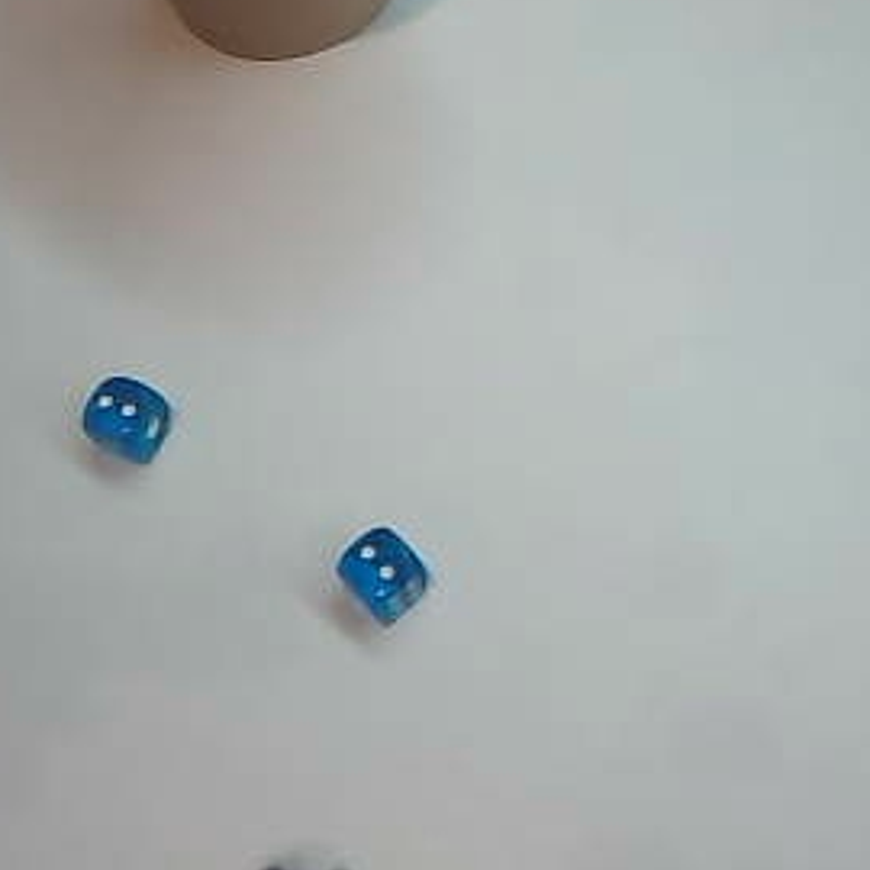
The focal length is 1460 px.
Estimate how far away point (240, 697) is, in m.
0.245
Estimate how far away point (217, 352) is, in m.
0.278
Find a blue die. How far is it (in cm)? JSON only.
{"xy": [381, 568], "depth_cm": 24.1}
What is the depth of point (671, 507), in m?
0.253
